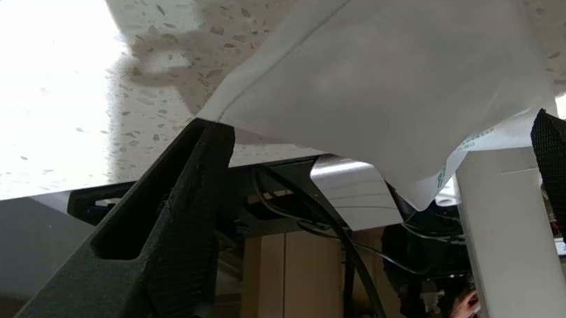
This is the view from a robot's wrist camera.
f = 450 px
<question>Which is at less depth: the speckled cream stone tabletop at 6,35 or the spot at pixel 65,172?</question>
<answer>The speckled cream stone tabletop at 6,35 is closer to the camera.</answer>
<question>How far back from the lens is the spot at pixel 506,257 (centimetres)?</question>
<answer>Around 24 cm.</answer>
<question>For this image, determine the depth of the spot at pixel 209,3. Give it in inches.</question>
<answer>Around 4 in.</answer>
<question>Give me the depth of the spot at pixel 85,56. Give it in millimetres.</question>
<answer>122 mm from the camera.</answer>
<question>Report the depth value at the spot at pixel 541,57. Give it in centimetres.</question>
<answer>Roughly 11 cm from the viewpoint.</answer>
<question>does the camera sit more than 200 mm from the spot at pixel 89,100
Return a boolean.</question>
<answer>false</answer>
